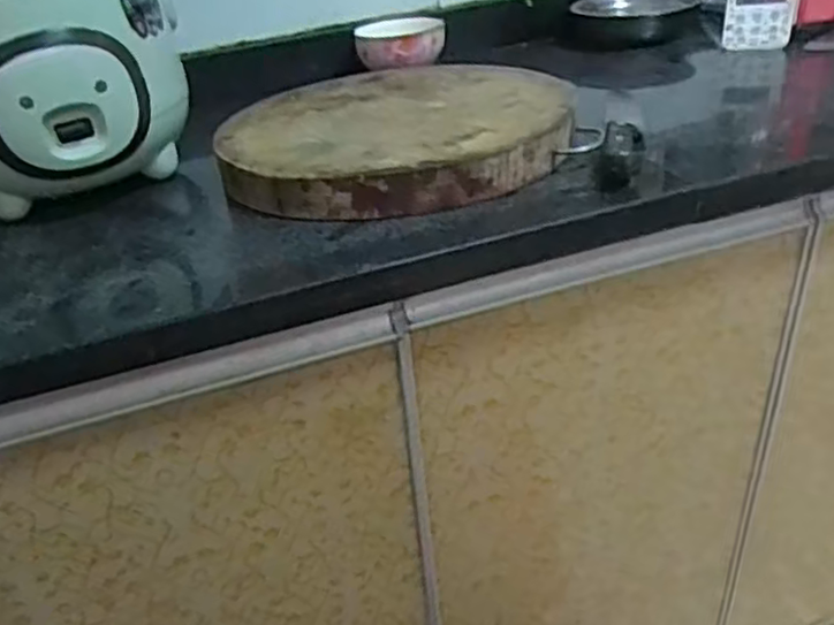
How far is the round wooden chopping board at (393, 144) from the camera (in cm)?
71.5
